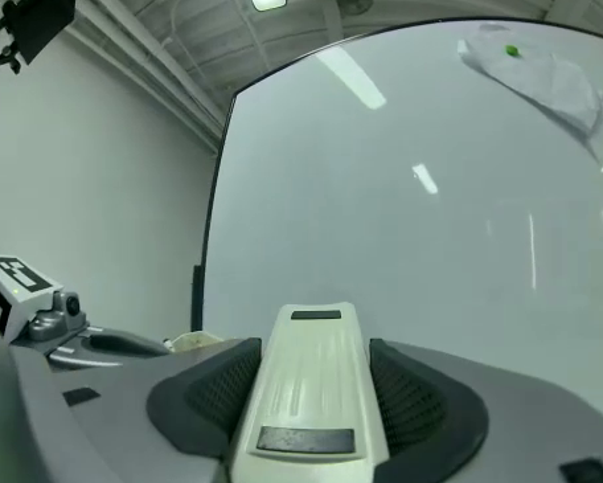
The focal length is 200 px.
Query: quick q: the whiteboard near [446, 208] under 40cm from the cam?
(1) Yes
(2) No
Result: (1) Yes
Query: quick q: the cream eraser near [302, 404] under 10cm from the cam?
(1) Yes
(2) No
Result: (1) Yes
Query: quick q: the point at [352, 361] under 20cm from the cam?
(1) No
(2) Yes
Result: (2) Yes
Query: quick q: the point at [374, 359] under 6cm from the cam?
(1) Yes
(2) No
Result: (2) No
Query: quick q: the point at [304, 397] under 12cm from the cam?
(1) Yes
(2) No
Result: (1) Yes
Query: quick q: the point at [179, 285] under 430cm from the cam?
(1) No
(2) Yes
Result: (2) Yes
